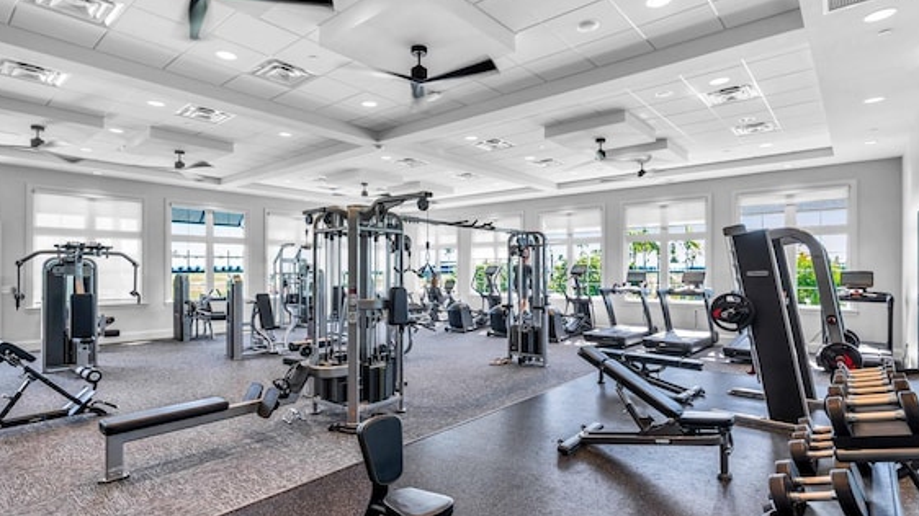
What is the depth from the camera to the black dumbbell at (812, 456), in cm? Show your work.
Opposite edges: (790, 455), (834, 455)
Real size across the view ≈ 14.5 cm
Size in pixels = 834 - 790 = 44 px
Focal length ≈ 500 px
Distance = focal length · real size / size in pixels = 500 · 14.5 / 44 = 164.8 cm
